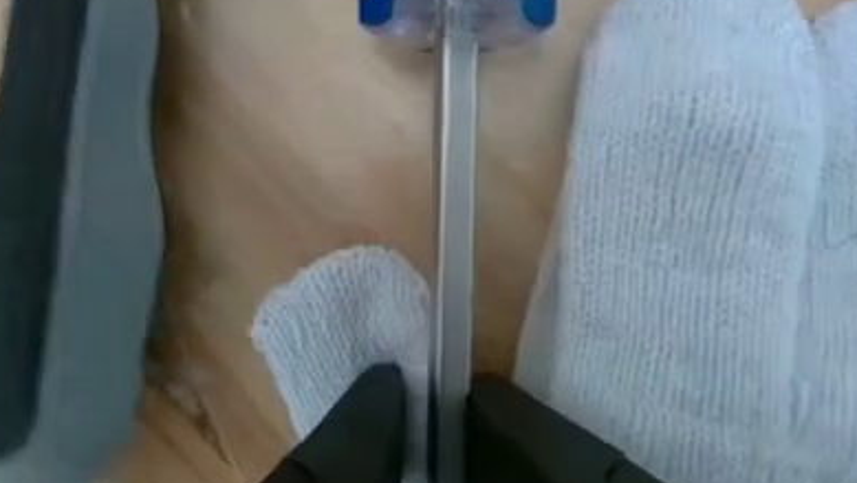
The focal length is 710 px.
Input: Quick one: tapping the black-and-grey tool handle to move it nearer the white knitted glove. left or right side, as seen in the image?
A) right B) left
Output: B
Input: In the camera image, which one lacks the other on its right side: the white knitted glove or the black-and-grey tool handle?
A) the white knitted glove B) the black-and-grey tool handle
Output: A
